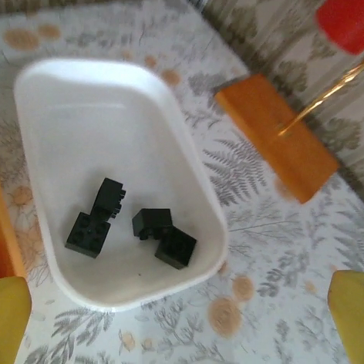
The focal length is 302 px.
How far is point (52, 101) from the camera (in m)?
0.330
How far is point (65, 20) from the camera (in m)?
0.418
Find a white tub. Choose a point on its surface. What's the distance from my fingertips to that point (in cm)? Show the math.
Where the fingertips would meet: at (178, 289), depth ≈ 9.4 cm
White tub: at (102, 109), depth ≈ 36.6 cm
Forward = object depth − fingertip depth = 36.6 − 9.4 = 27.2 cm
Right of the fingertips ≈ -8.8 cm
Down from the fingertips ≈ -11.9 cm
Total distance = √(forward² + right² + down²) = √(27.2² + (-8.8)² + (-11.9)²) = 31.0 cm
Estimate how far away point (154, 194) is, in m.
0.347
